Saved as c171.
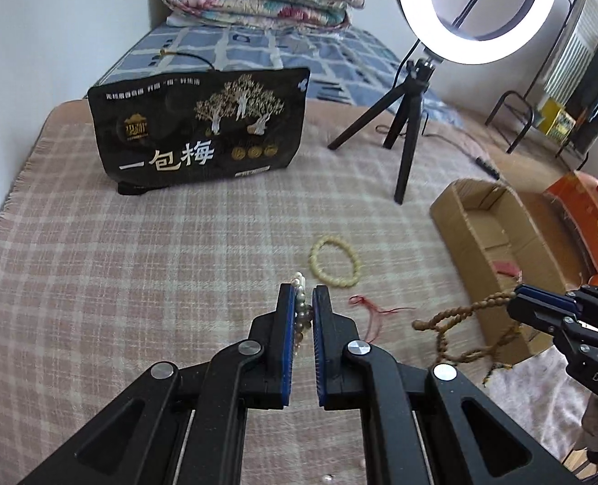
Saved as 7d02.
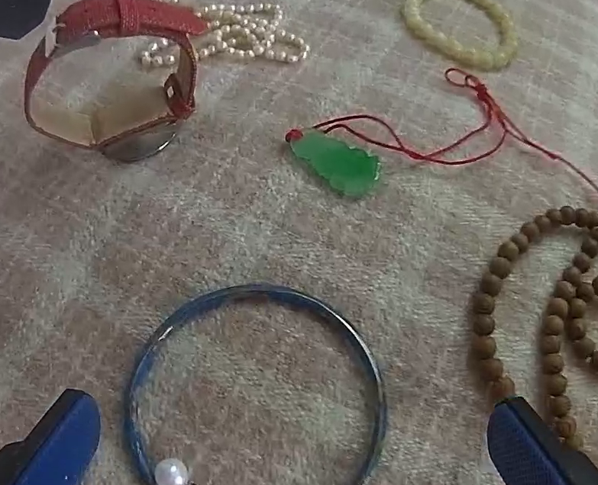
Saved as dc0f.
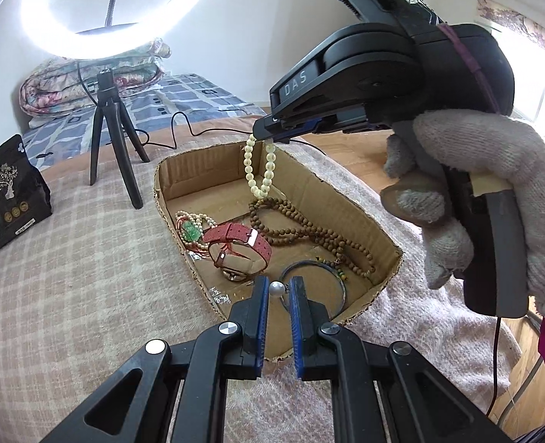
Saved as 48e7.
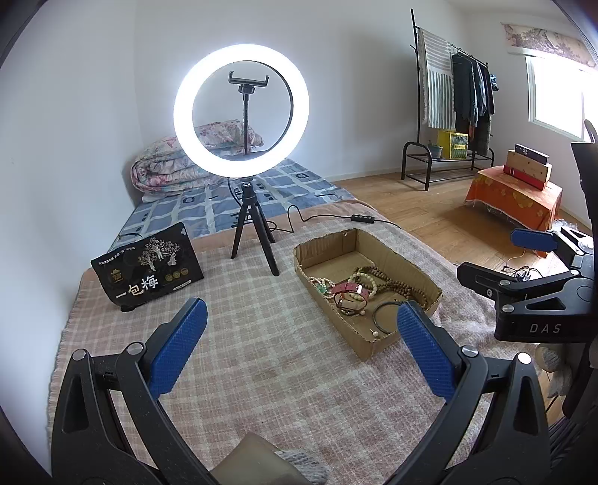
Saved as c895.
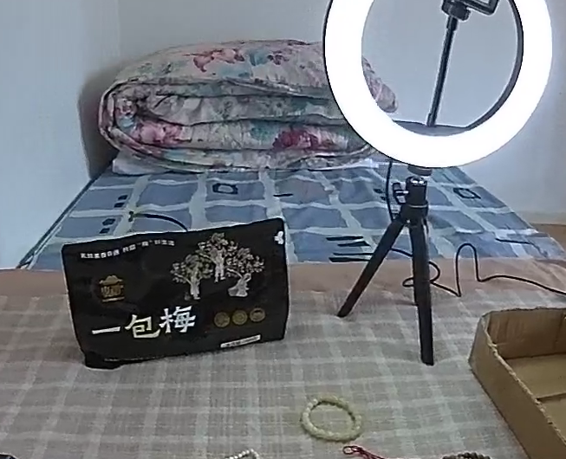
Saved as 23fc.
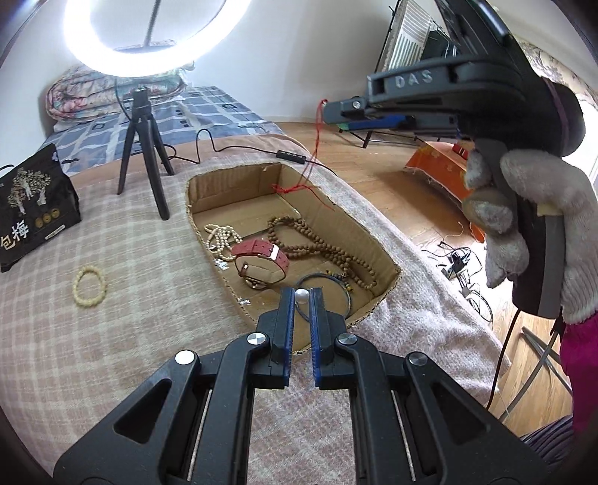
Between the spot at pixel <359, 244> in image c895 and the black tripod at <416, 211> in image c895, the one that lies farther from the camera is the spot at pixel <359, 244> in image c895.
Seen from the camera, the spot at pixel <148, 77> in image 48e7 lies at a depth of 1.047 m.
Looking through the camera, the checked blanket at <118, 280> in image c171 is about 0.235 m away.
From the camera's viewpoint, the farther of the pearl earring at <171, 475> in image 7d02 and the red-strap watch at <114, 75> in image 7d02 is the red-strap watch.
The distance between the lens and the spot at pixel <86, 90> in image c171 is 0.421 m.
